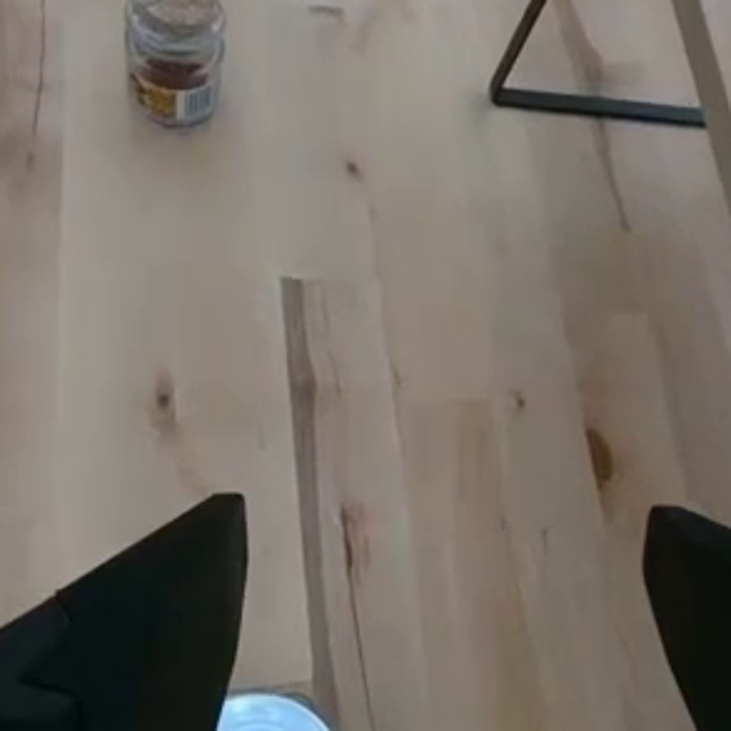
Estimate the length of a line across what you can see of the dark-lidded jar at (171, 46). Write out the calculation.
True size ≈ 3.9 cm
Edge pixels: (128, 46), (223, 46)
Size in pixels = 223 - 128 = 95 px
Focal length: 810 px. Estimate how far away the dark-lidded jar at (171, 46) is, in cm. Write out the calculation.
Depth = focal length * true size / size in pixels = 810 * 3.9 / 95 = 33.3 cm
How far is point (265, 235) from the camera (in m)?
0.358
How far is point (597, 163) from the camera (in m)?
0.419
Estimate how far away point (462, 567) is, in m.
0.327
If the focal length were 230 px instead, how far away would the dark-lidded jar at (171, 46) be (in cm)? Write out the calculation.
Depth = focal length * true size / size in pixels = 230 * 3.9 / 95 = 9.4 cm
